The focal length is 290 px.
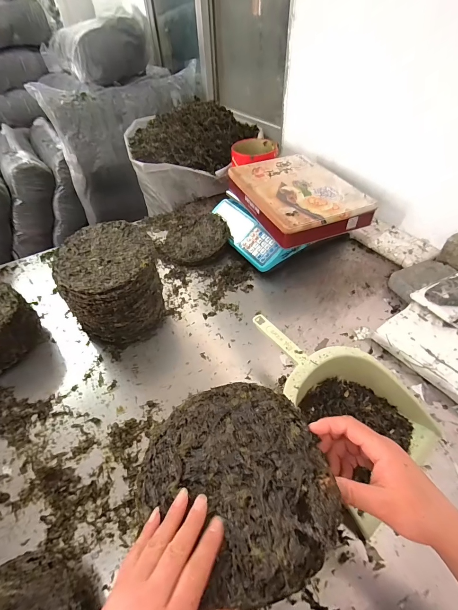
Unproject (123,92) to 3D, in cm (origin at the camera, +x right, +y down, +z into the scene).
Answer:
(-54.3, -109.6, 149.1)

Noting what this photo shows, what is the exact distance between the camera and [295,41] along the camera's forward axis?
97.0 centimetres

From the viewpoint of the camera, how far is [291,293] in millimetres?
773

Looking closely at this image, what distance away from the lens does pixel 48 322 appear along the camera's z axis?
0.727 m

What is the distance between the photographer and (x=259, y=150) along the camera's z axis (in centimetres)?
112.3

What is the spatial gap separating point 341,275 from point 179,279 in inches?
18.35

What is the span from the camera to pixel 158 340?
683mm

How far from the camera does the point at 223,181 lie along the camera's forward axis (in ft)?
3.841

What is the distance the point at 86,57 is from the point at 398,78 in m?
1.409

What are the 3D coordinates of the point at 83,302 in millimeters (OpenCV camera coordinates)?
(-288, -5, 570)

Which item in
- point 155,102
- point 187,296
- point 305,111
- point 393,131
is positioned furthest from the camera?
point 155,102

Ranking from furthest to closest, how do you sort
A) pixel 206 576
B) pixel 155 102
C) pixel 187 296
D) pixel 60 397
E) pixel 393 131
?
pixel 155 102 > pixel 393 131 > pixel 187 296 > pixel 60 397 > pixel 206 576

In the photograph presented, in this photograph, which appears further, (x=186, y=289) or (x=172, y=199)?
(x=172, y=199)

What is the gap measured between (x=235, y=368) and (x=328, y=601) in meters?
0.365

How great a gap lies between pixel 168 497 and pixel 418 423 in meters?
0.451

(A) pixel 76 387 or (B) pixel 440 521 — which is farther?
(A) pixel 76 387

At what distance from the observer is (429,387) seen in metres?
0.576

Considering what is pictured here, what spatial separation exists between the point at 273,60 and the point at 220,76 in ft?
1.307

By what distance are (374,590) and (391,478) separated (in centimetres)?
24.6

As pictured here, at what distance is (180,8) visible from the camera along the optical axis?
167.4 cm

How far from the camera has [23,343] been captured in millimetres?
645

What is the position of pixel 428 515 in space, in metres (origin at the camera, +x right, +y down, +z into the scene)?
(0.173, 0.182, 0.251)

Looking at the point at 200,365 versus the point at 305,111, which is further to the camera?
the point at 305,111
